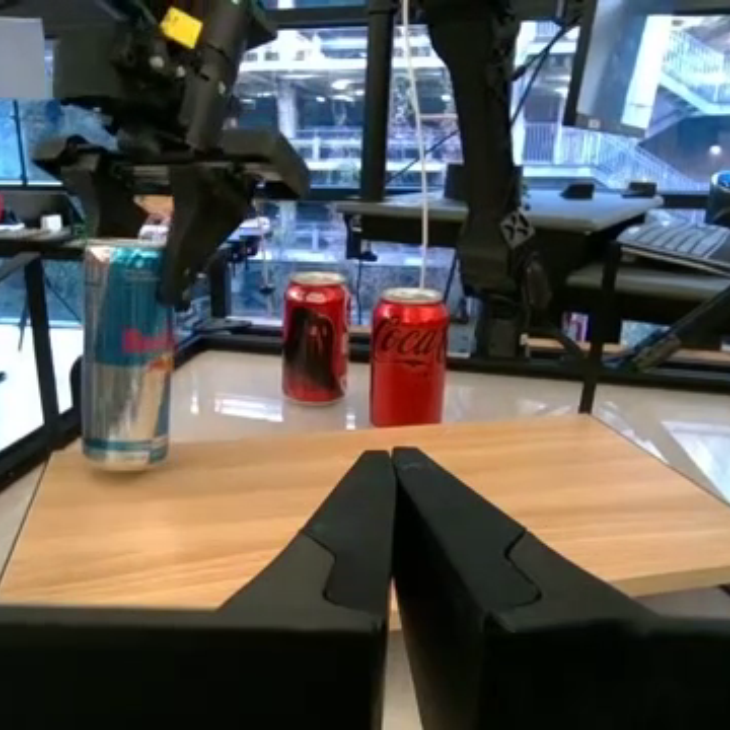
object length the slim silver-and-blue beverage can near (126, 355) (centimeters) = 13.5
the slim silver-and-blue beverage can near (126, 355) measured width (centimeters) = 5.0
